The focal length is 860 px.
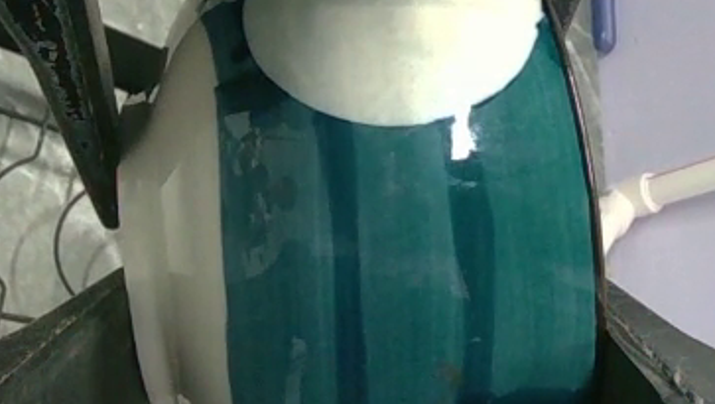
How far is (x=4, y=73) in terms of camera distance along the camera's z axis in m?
0.425

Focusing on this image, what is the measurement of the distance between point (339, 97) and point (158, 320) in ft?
0.143

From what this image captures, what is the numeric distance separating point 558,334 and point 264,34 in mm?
56

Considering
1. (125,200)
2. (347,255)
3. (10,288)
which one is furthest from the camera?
(10,288)

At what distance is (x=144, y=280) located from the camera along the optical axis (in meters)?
0.127

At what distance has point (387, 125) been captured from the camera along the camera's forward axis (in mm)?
109

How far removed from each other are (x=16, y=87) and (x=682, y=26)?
1.796ft

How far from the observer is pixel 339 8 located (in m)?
0.115

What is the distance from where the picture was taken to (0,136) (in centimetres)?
41.8

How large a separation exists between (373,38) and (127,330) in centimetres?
5.7

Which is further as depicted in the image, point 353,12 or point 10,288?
point 10,288

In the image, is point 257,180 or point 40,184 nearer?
point 257,180

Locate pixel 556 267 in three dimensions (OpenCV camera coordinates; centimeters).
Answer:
(2.6, 0.8, 11.0)

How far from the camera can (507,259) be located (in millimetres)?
109

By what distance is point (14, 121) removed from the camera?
0.423m

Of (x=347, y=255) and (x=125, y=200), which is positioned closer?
(x=347, y=255)

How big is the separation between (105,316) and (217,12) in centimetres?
4.6

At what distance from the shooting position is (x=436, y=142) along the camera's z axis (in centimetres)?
10.9

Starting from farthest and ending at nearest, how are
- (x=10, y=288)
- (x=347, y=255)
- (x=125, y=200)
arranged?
(x=10, y=288) > (x=125, y=200) > (x=347, y=255)

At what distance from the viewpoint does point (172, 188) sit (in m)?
0.120

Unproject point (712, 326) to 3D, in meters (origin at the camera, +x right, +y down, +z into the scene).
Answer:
(0.270, 0.094, 0.639)

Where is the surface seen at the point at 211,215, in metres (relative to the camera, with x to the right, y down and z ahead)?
(-0.019, 0.002, 0.114)
